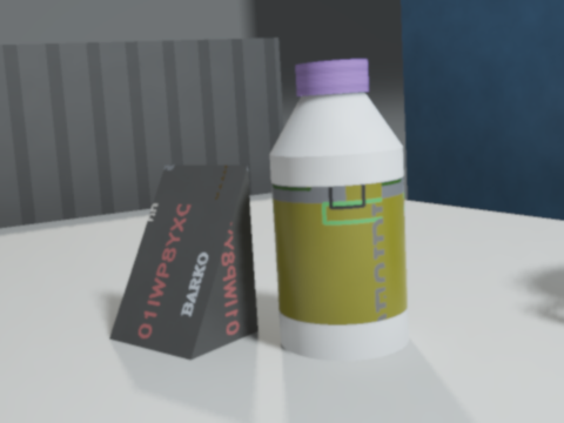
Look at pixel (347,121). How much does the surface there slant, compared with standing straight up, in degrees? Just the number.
32
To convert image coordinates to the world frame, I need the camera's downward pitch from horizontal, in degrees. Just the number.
9
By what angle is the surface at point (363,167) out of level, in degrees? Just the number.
90
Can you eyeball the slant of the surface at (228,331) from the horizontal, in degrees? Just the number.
90
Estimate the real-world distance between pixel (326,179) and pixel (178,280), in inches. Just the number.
3
